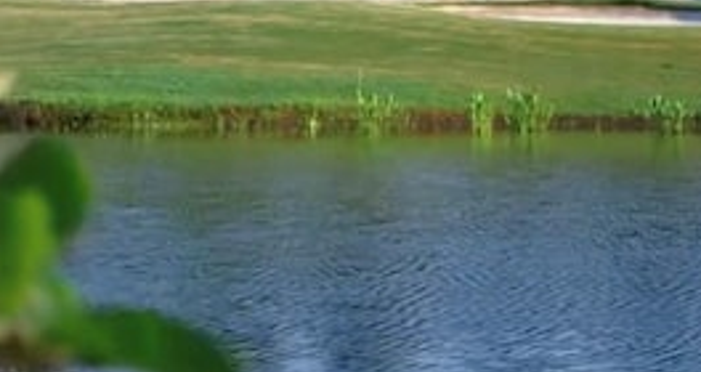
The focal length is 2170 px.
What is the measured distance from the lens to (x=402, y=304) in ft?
45.4

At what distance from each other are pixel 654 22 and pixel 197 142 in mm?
14510

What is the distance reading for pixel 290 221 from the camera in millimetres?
17463

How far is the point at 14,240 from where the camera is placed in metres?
1.84

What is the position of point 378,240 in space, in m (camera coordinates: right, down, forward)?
(0.21, 0.41, 16.56)

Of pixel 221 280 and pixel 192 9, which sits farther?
pixel 192 9

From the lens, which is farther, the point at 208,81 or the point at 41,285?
the point at 208,81

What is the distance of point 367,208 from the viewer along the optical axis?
59.9 feet

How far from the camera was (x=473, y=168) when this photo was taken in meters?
21.6

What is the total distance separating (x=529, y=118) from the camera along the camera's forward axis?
26244mm

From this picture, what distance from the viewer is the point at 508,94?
2728 cm

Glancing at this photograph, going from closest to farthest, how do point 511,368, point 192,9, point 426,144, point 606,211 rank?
point 511,368
point 606,211
point 426,144
point 192,9

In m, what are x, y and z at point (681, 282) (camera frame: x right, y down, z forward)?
(2.27, 0.67, 14.84)

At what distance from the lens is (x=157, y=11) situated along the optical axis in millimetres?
34540

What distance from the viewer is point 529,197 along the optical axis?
63.0ft

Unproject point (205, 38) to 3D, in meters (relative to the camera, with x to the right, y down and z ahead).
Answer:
(-2.08, -2.12, 31.38)

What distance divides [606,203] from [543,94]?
29.2ft

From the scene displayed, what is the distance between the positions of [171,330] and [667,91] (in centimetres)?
2695

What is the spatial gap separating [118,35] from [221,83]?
4.68 meters

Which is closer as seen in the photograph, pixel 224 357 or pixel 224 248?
pixel 224 357

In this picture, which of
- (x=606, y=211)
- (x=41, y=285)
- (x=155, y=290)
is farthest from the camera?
(x=606, y=211)

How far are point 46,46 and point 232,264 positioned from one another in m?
16.3

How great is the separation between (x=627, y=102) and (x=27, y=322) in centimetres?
2588
